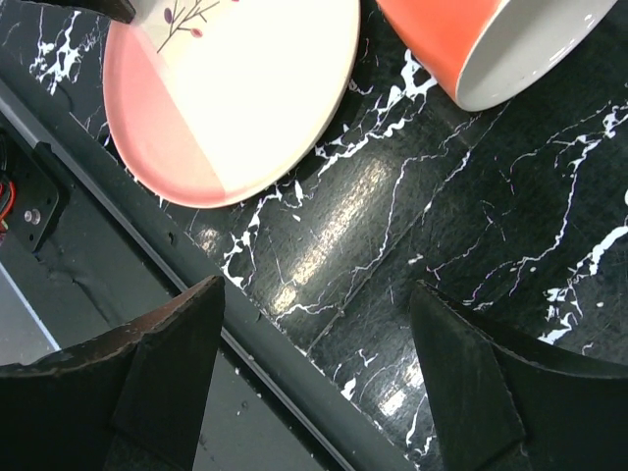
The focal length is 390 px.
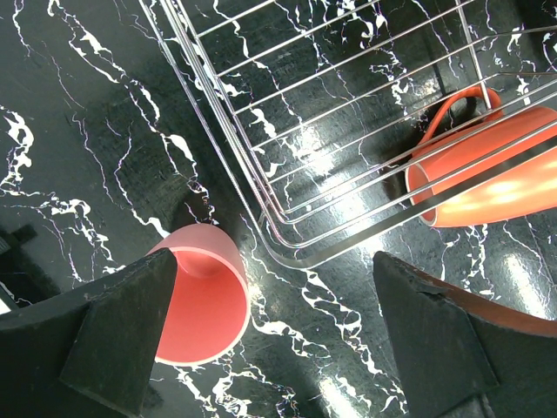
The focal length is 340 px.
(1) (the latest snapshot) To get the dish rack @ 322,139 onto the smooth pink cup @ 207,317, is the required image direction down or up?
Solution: down
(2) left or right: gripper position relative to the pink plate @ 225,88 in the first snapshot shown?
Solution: right
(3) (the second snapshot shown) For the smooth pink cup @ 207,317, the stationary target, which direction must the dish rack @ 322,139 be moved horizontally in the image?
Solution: left
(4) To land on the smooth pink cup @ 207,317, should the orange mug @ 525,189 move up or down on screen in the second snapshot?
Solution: down
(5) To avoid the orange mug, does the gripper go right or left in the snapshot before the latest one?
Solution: left
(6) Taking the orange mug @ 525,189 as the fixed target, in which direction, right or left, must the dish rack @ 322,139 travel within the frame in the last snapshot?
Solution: right
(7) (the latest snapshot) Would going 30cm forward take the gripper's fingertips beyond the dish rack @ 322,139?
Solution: yes
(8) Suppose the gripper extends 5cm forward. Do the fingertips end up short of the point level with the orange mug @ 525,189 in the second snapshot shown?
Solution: yes
